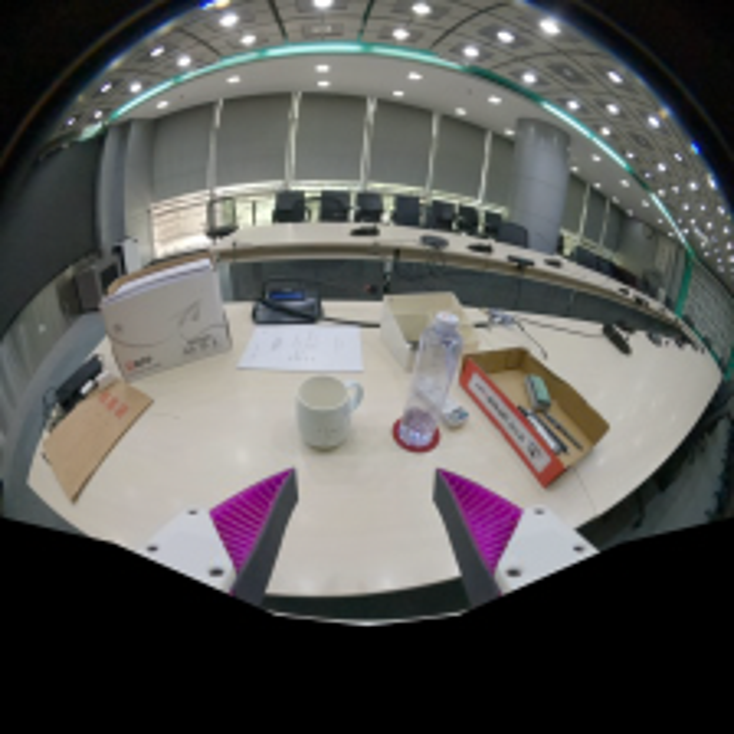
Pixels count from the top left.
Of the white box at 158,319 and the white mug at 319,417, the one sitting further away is the white box.
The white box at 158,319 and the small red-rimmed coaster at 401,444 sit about 58.3 centimeters from each other.
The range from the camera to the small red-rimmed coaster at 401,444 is 49.1 centimeters.
